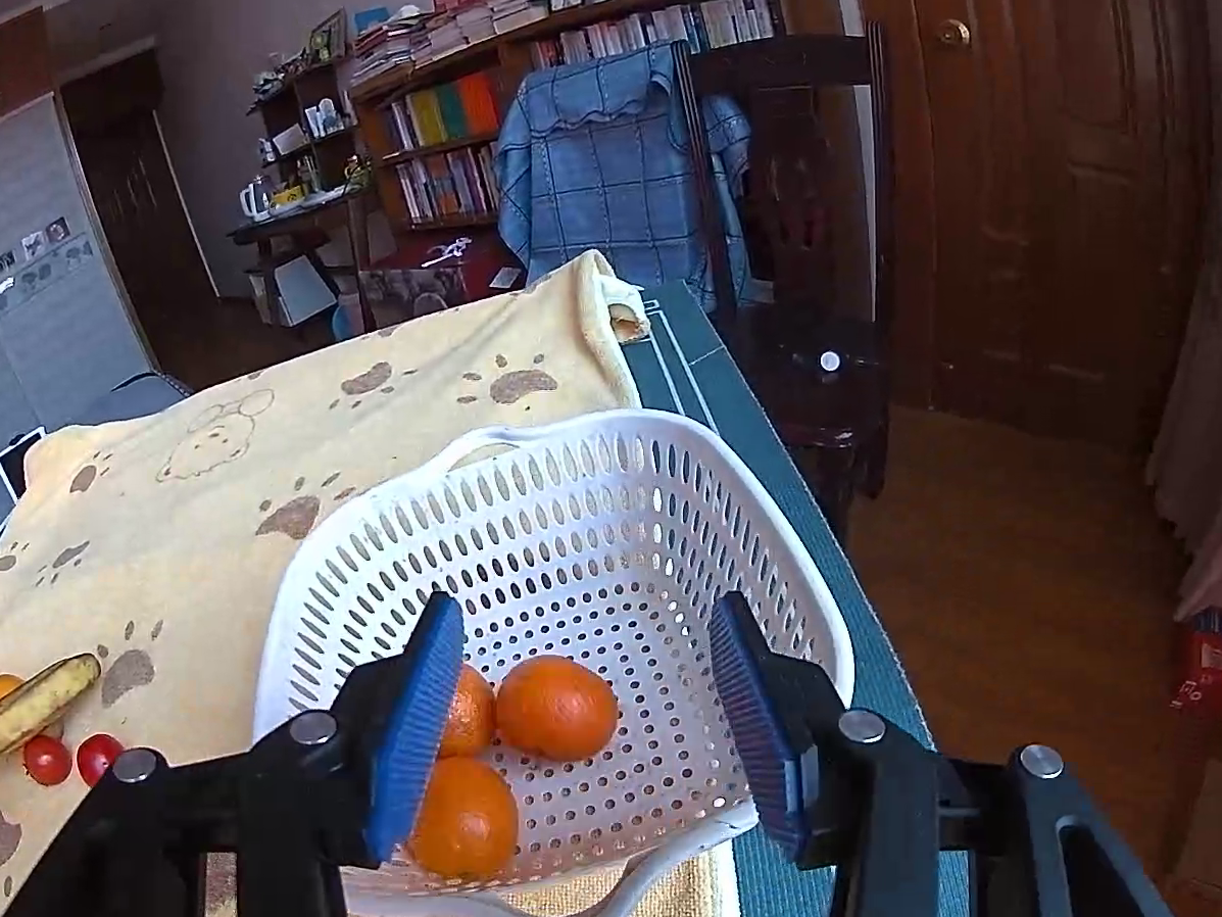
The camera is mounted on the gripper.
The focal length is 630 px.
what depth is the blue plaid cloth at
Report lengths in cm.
approx. 123.3 centimetres

